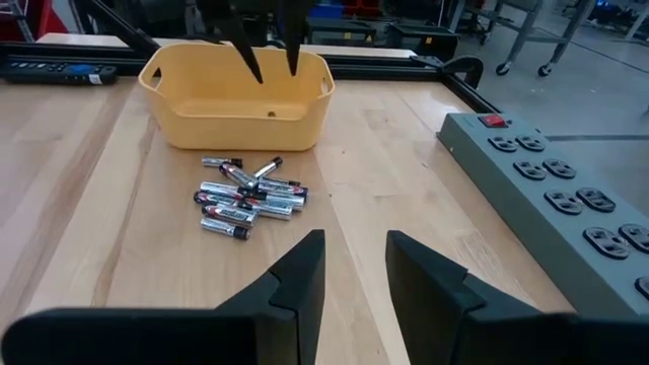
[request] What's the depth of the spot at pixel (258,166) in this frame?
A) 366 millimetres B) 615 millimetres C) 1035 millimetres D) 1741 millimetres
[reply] A)
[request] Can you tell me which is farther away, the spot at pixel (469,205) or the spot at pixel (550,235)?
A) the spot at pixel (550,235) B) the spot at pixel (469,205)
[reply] B)
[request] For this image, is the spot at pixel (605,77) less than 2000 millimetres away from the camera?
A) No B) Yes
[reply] A)
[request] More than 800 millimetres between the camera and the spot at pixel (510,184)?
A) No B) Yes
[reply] A)
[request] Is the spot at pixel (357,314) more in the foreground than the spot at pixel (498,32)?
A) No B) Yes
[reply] B)
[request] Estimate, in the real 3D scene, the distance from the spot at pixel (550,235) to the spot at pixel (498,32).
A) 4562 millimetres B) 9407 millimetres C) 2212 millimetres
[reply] A)
